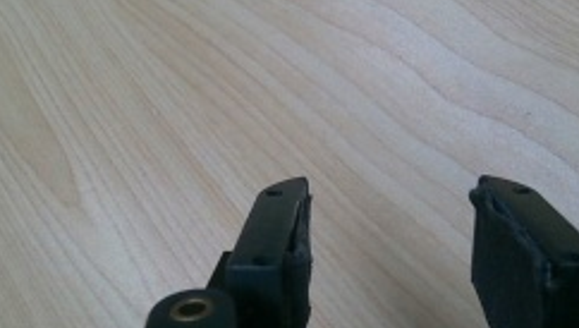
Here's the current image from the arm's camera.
- pixel [242, 178] z distance from camera: 16.3 cm
- direct distance pixel [479, 22]–pixel [407, 56]: 2.5 cm
- pixel [407, 56] observed depth: 16.4 cm
- distance camera to pixel [22, 137]: 19.3 cm
- pixel [357, 142] range from camera: 15.7 cm
